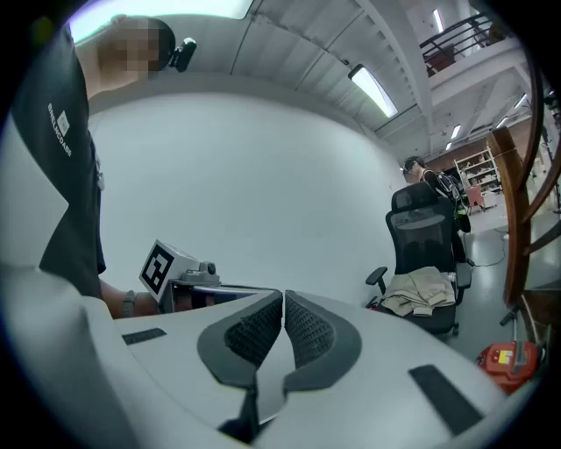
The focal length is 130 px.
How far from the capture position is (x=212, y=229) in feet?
1.706

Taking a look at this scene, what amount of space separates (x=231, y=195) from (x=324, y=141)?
3.236 ft

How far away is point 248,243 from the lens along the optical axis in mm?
581

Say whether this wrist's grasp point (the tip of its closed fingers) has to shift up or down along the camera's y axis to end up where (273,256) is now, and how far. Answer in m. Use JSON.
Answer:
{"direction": "down", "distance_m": 0.096}

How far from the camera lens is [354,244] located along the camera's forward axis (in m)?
0.944

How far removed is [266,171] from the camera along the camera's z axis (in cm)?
70.2

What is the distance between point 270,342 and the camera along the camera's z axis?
0.081 meters

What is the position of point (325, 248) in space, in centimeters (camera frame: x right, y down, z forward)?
(25.4, 14.3, 79.3)

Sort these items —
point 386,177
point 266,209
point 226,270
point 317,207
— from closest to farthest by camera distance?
1. point 226,270
2. point 266,209
3. point 317,207
4. point 386,177

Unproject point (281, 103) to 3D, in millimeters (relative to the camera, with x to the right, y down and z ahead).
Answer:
(-24, -1078, 921)

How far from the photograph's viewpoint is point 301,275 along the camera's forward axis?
67.7 cm

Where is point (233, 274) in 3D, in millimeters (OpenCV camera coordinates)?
(-215, 209, 521)

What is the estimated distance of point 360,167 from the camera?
1.295m

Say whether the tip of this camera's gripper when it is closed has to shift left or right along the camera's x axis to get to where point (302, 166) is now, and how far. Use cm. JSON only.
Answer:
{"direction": "right", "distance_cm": 13.1}

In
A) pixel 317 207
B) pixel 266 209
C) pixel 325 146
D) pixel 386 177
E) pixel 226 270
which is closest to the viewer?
pixel 226 270

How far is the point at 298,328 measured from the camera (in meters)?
0.080

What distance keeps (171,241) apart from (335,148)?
1404 mm

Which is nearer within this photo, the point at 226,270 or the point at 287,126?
the point at 226,270

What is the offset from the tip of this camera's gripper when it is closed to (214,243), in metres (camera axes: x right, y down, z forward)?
(-0.285, 0.021, 0.405)

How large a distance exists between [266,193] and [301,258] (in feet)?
1.286

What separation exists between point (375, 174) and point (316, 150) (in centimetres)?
110.1

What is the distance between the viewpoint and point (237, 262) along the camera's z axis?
0.542 meters

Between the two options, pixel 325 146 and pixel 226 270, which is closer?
pixel 226 270

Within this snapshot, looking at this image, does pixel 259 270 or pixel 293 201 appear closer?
pixel 259 270

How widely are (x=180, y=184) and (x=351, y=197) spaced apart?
118.6cm

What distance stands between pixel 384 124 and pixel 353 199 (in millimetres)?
2563

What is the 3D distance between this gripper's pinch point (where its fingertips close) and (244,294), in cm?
4.6
